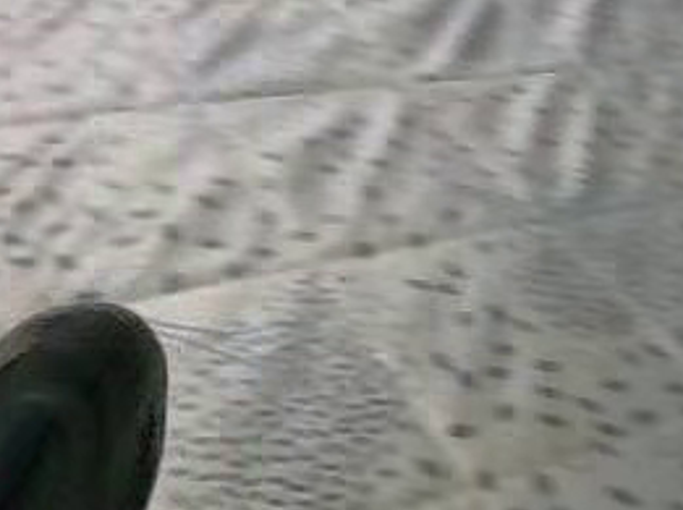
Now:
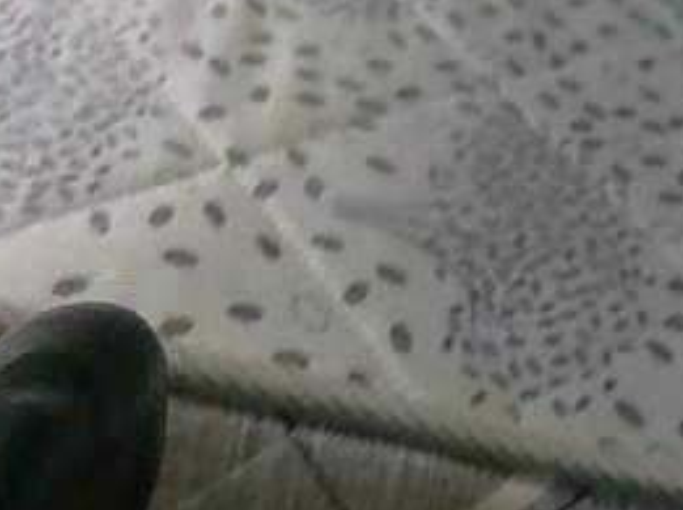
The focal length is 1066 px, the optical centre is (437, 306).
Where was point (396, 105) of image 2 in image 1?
[634, 430]
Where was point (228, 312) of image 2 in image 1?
out of view
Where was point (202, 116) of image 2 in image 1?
[453, 434]
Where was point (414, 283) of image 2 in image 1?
out of view
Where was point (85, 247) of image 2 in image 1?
out of view
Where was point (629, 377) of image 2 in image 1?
out of view
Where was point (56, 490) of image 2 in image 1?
on the gripper
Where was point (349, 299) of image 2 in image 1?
out of view
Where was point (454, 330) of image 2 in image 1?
out of view
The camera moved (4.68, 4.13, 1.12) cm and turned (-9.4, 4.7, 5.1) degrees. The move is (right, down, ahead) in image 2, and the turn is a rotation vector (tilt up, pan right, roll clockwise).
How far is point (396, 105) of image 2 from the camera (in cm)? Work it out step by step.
Same point in image 1: (634, 430)
Lens distortion: small
With the camera's turn undone = (634, 430) rotated by (9.4, -4.7, -5.1) degrees = (546, 240)
Disparity in x = 546 - 396 = 150 px
Pixels from centre = 546 - 437 = 109 px
Depth = (focal length * move right - pixels from centre * move ahead) / disparity = (1066 * 4.68 - 109 * 1.12) / 150 = (4988.88 - 122.08) / 150 = 4866.8 / 150 = 32.4 cm
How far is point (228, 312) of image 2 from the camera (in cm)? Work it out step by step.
Same point in image 1: out of view, so can't triangulate
Estimated depth ~ 26.3 cm
